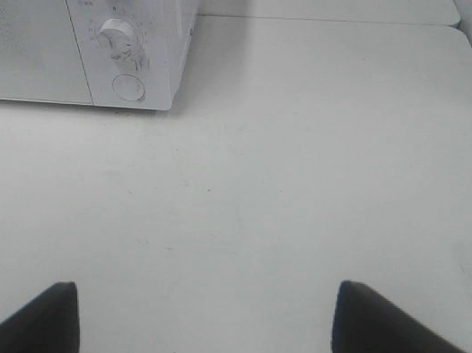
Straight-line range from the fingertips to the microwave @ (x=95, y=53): 41 centimetres.
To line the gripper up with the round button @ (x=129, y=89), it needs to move 8 centimetres left.
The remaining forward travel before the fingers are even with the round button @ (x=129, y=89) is 41 centimetres.
